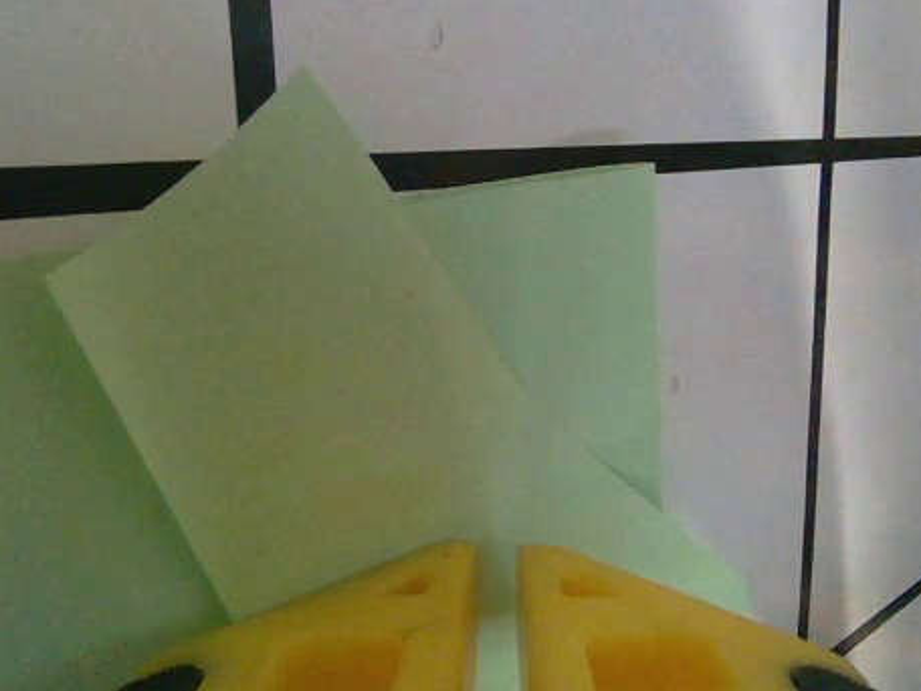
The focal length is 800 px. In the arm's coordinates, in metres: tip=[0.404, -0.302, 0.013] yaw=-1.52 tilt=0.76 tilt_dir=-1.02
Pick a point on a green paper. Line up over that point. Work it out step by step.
Green paper: pixel (19, 564)
Spot straight below the gripper: (489, 581)
Gap right in the picture ≈ -0.047 m
Gap up in the picture ≈ 0.015 m
Picture right, in the arm's axes = (cos(yaw), sin(yaw)) = (cos(-1.52), sin(-1.52)) = (0.051, -0.999)
Picture up, in the arm's axes = (-sin(yaw), cos(yaw)) = (0.999, 0.051)
Move = gap right × picture right + gap up × picture up = -0.047 × (0.051, -0.999) + 0.015 × (0.999, 0.051) = (0.013, 0.048) m
New position = tip + move = (0.404, -0.302) + (0.013, 0.048) = (0.417, -0.254) m
Length of the move = √(0.013² + 0.048²) = 0.050 m
Lined up already (within 0.02 m)? 0.050 ≥ 0.02, so no
